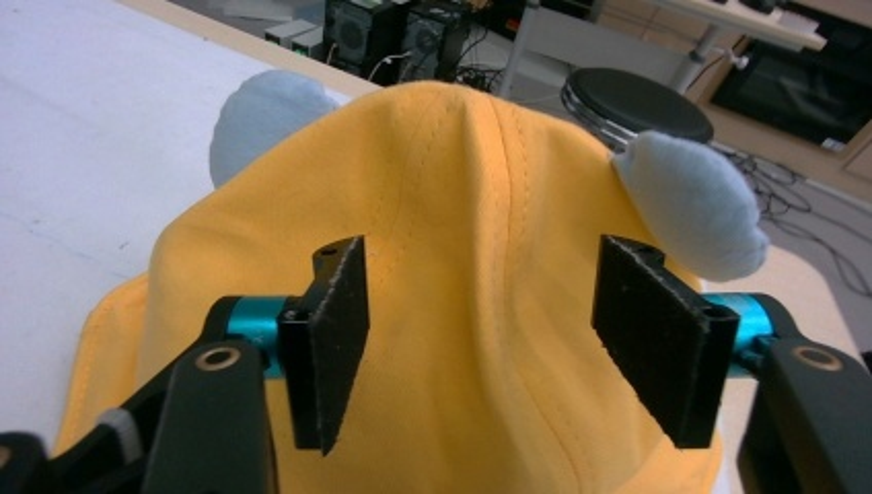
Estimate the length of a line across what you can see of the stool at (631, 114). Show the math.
True size ~ 27.4 cm
Opposite edges: (565, 88), (696, 141)
Apparent size = sqrt((696 - 565)**2 + (141 - 88)**2) = 141 px
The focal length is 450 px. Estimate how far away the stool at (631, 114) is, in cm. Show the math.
Distance from the camera = focal length * true size / apparent size = 450 * 27.4 / 141 = 87.4 cm
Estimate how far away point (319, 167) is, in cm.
11.7
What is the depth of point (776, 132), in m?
2.07
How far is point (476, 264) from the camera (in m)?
0.11
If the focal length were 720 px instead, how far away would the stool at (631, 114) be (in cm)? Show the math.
Distance from the camera = focal length * true size / apparent size = 720 * 27.4 / 141 = 139.9 cm
